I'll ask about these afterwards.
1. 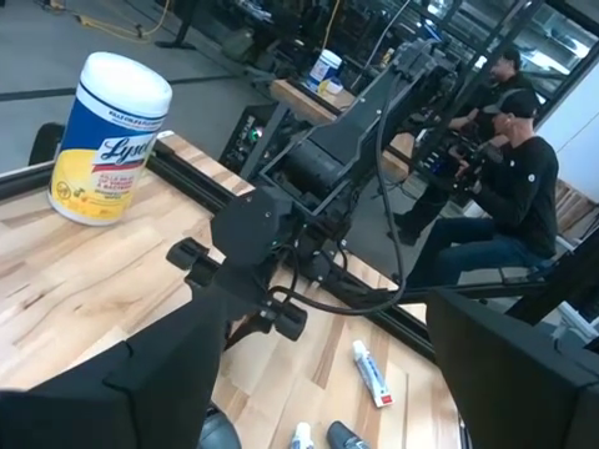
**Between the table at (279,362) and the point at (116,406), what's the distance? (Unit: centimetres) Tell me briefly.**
Looks like 52.2 centimeters.

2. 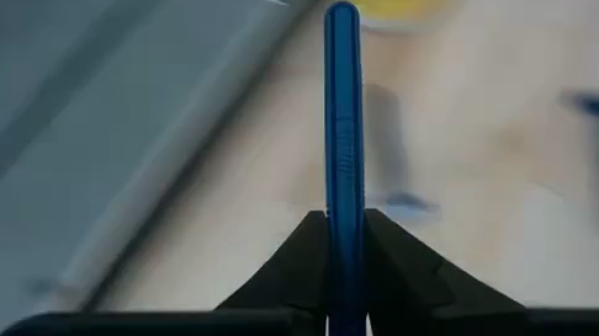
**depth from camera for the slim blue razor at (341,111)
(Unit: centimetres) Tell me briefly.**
Looks like 9.3 centimeters.

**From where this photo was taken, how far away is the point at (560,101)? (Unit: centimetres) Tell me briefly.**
The camera is 29.9 centimeters from the point at (560,101).

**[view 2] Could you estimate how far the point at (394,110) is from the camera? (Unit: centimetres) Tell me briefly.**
Maybe 32.8 centimeters.

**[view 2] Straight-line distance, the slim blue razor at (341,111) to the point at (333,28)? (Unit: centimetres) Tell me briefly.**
About 2.1 centimeters apart.

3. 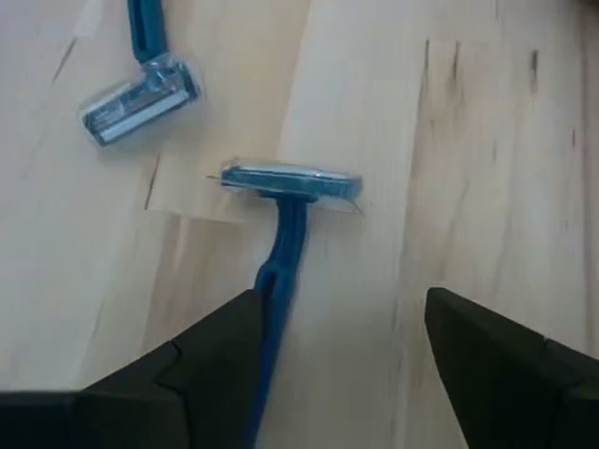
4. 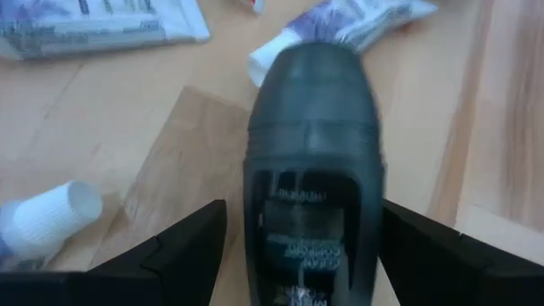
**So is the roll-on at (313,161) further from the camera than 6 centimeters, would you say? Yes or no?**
yes

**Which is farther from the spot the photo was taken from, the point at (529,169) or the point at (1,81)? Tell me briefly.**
My answer is the point at (529,169).

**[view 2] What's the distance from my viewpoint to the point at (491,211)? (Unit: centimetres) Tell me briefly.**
Its depth is about 27.6 centimeters.

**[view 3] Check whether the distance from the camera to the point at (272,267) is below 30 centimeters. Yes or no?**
yes

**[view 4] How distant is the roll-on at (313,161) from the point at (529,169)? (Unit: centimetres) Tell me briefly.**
The distance is about 13.0 centimeters.

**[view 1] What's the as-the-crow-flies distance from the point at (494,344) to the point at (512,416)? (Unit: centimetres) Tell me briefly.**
Approximately 1.3 centimeters.

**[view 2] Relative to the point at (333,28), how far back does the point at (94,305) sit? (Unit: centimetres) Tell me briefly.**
20.4 centimeters behind.

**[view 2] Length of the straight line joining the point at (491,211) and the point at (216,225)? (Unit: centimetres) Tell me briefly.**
~20.5 centimeters

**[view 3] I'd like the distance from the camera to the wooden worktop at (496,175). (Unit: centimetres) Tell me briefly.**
I'd say 12.5 centimeters.

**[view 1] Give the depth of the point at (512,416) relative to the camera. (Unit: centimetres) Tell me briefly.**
Maybe 7.3 centimeters.

